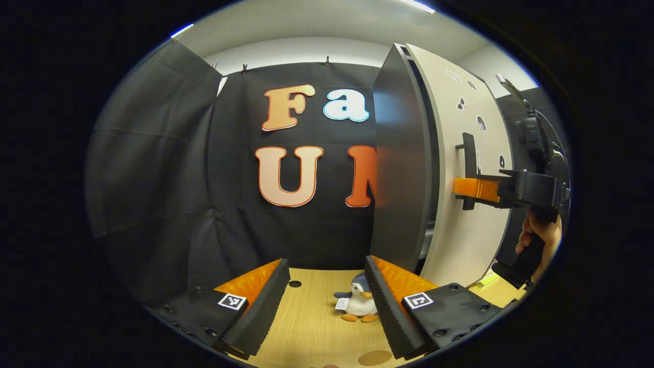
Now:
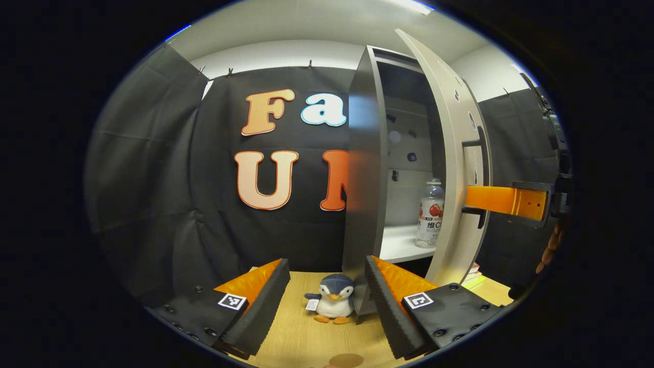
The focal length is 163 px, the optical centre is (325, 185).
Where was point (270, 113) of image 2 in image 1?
[291, 108]
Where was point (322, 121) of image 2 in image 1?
[345, 117]
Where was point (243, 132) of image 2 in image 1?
[264, 127]
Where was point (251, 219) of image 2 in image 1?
[272, 217]
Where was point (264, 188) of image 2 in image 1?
[287, 185]
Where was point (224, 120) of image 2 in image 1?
[242, 116]
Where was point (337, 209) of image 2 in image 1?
[363, 206]
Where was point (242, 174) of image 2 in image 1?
[263, 170]
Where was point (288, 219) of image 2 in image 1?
[312, 216]
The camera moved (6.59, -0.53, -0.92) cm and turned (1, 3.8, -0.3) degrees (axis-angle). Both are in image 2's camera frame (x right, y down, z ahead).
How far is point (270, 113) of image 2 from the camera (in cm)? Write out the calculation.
Match in image 1: (291, 108)
Lens distortion: too large to triangulate
Depth by eye ≈ 73.3 cm
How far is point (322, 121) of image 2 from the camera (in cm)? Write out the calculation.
Match in image 1: (345, 117)
Lens distortion: too large to triangulate
Depth by eye ≈ 75.2 cm
